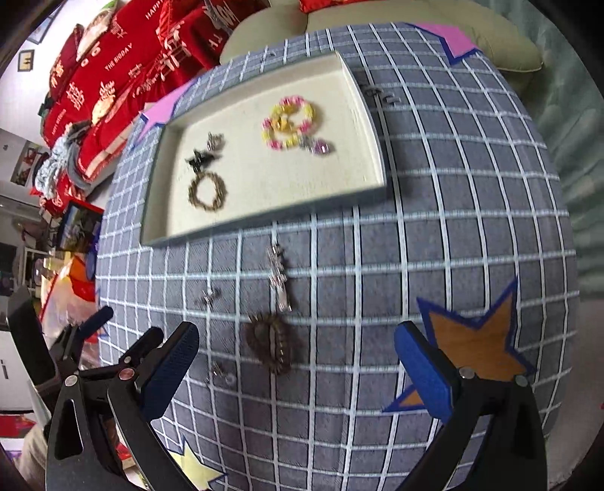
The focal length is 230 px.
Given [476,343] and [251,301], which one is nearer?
[476,343]

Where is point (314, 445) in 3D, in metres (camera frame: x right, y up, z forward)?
(0.018, -0.185, 0.174)

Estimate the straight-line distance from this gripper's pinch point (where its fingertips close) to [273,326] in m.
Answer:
0.082

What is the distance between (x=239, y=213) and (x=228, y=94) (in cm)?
18.9

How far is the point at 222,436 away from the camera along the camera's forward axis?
209mm

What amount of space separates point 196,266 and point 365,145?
22.5cm

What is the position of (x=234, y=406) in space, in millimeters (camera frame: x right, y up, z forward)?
(-67, -161, 210)

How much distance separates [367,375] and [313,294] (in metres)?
0.086

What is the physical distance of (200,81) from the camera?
1.126 ft

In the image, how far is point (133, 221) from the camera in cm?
32.4

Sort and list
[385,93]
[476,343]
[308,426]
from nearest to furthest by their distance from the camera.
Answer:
[476,343]
[308,426]
[385,93]

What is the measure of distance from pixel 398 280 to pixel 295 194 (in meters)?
0.123

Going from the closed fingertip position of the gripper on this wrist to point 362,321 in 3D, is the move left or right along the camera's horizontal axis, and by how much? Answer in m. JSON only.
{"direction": "right", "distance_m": 0.054}

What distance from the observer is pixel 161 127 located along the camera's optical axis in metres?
0.352

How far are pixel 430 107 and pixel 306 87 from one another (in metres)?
0.155

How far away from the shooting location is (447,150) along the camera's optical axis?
175 mm

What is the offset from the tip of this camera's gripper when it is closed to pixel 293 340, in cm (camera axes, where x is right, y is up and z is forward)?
(-0.3, -3.7, 7.1)

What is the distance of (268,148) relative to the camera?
0.239 m

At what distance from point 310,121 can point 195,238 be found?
182 mm

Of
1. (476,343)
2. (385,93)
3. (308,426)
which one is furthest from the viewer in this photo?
(385,93)

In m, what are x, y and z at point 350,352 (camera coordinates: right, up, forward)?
(0.046, -0.079, 0.181)

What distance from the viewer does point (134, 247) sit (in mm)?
310

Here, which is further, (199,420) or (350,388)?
(199,420)

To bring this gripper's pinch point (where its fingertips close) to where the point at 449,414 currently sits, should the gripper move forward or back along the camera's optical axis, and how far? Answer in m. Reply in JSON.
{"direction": "back", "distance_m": 0.077}

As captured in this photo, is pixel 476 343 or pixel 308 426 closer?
pixel 476 343

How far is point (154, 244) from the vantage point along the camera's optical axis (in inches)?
9.89

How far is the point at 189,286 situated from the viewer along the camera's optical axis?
25.1cm
